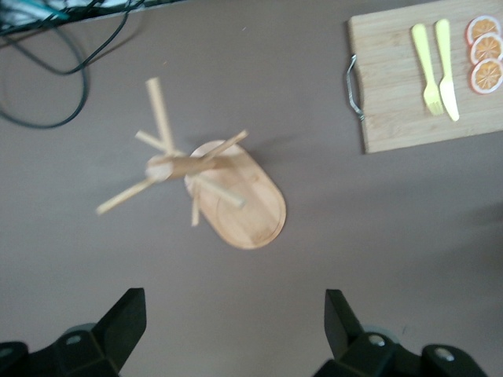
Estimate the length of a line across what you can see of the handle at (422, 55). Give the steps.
True size ~ 9.9 cm
Edges: (417, 23), (427, 81)
Apparent size = sqrt((427 - 417)**2 + (81 - 23)**2) = 59 px
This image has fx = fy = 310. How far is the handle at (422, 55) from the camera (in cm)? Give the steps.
Distance from the camera = focal length * true size / apparent size = 310 * 9.9 / 59 = 52.0 cm
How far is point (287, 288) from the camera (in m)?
0.592
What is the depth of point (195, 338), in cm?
60.6
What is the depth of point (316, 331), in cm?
60.1
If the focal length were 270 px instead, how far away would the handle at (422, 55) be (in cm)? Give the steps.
Distance from the camera = focal length * true size / apparent size = 270 * 9.9 / 59 = 45.3 cm
